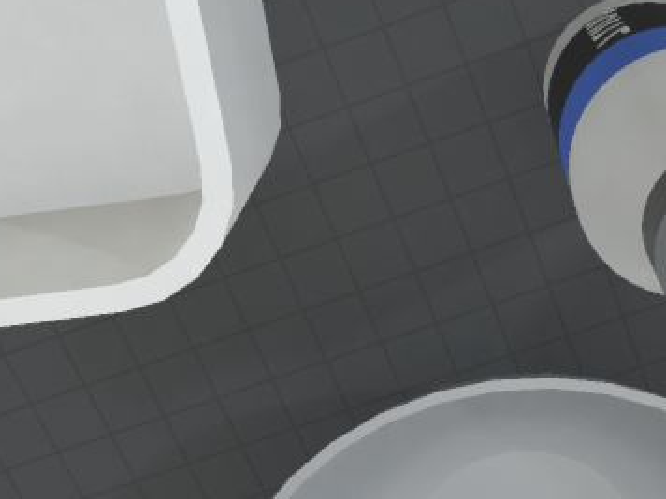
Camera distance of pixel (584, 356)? 315mm, roughly.
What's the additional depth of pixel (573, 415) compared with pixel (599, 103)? Roughly 101mm.
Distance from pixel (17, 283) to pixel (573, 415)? It comes to 150mm.
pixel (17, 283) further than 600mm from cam nope
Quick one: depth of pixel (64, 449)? Maybe 343mm.
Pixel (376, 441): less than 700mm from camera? yep
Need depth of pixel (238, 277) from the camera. Depth: 317mm.
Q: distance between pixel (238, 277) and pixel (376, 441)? The distance is about 59mm.
